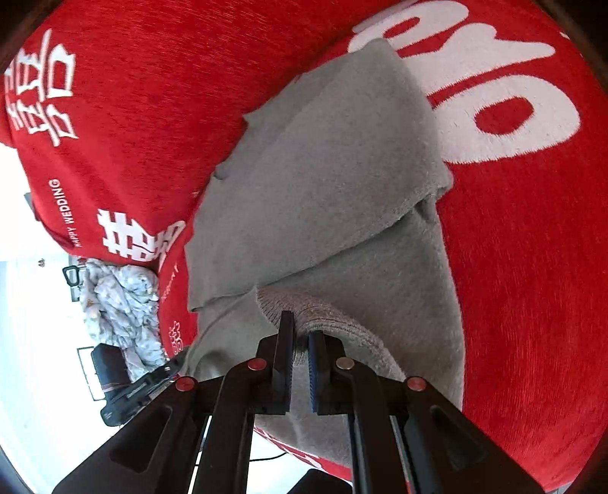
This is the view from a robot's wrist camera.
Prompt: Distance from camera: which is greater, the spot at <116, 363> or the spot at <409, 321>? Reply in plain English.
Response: The spot at <116, 363> sits farther back.

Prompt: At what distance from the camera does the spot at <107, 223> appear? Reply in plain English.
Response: Close to 48.4 cm.

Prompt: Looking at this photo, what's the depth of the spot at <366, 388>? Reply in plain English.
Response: Depth: 6.5 cm.

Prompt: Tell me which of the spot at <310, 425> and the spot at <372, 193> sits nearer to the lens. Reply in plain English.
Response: The spot at <372, 193> is closer to the camera.

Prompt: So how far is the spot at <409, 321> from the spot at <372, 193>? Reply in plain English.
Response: Best guess: 8.0 cm.

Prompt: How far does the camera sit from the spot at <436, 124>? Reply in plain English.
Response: About 11.1 cm.

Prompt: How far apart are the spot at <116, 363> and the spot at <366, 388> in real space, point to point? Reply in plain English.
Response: Just about 42.3 cm.

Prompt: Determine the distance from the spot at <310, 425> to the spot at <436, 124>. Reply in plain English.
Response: That's roughly 24.8 cm.

